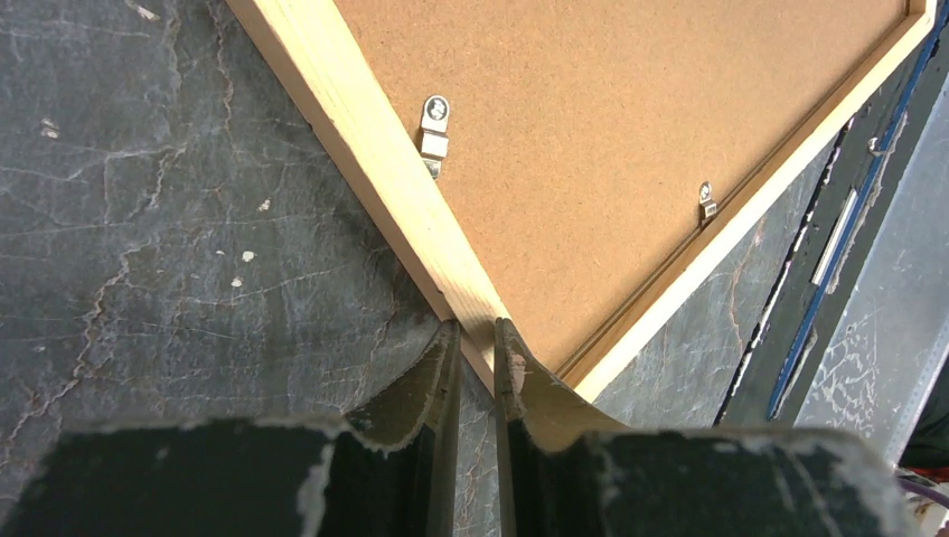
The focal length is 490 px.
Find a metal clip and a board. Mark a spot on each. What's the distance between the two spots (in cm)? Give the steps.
Metal clip: at (706, 204), depth: about 21.5 cm
Board: at (623, 101), depth: about 17.3 cm
Offset across the image: about 5.8 cm
Depth offset = 21.5 - 17.3 = 4.2 cm
Total distance = sqrt(offset across the image^2 + depth offset^2) = sqrt(5.8^2 + 4.2^2) = 7.2 cm
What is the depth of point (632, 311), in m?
0.199
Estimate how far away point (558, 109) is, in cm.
15.9
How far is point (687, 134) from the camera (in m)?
0.197
